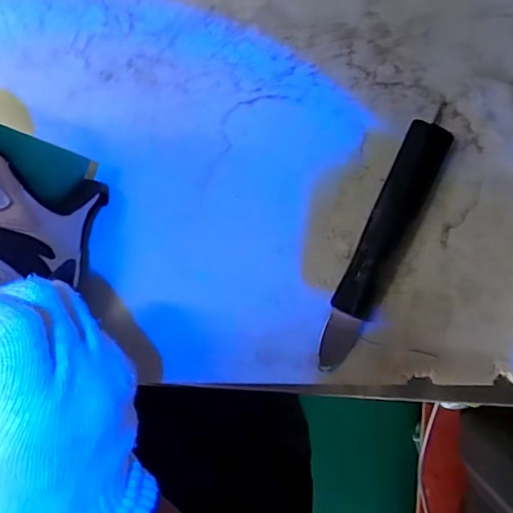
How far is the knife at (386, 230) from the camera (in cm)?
33.8
